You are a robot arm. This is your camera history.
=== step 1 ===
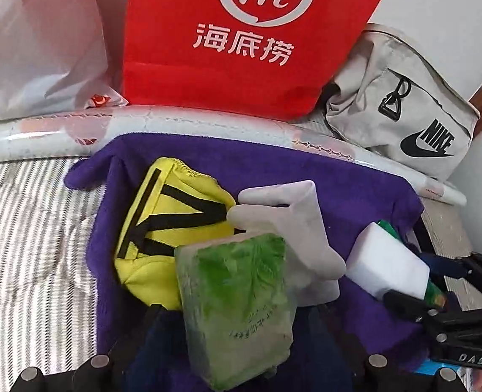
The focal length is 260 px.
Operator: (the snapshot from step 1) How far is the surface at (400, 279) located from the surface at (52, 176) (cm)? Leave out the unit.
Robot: 31.2
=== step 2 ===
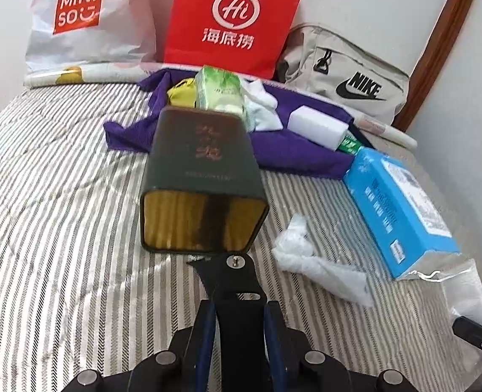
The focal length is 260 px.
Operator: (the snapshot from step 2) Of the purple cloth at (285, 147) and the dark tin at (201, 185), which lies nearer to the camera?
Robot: dark tin
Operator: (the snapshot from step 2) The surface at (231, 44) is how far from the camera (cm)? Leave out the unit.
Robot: 44.9
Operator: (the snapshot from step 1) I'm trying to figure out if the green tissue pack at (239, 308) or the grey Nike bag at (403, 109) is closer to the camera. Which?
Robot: green tissue pack
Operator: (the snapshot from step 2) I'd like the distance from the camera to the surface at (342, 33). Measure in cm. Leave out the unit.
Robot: 47.0
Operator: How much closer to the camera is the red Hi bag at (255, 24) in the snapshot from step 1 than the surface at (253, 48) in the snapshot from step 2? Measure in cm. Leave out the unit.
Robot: 25.5
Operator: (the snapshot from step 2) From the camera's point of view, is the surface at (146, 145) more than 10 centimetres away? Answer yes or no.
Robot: yes
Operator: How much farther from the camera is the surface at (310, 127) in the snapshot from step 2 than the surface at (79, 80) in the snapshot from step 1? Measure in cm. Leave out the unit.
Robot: 16.6
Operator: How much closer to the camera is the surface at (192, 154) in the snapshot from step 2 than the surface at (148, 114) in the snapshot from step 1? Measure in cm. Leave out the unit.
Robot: 2.9
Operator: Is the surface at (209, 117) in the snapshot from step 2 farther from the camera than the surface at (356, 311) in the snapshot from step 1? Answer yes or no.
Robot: yes
